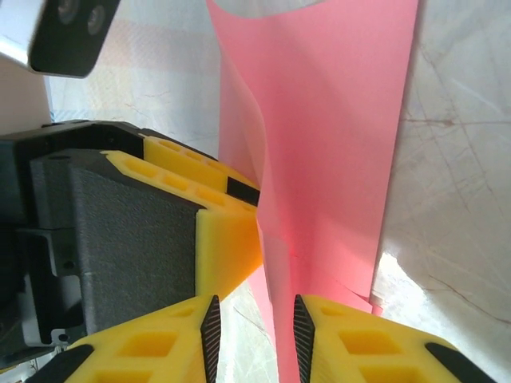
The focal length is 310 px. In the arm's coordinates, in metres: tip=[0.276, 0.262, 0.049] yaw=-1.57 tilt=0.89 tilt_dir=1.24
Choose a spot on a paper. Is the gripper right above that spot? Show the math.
Paper: at (314, 75)
Spot straight below the gripper: (338, 270)
Error right in the image ≈ -0.012 m
Error up in the image ≈ 0.071 m
Image right, in the arm's axes = (cos(yaw), sin(yaw)) = (cos(-1.57), sin(-1.57)) = (0.001, -1.000)
Image up, in the arm's axes = (-sin(yaw), cos(yaw)) = (1.000, 0.001)
Move = error right × image right + error up × image up = -0.012 × (0.001, -1.000) + 0.071 × (1.000, 0.001) = (0.071, 0.012) m
Target = tip + move = (0.276, 0.262) + (0.071, 0.012) = (0.347, 0.274) m
Length of the move = √(0.071² + 0.012²) = 0.072 m
Lined up (within 0.02 m)? 0.072 ≥ 0.02, so no
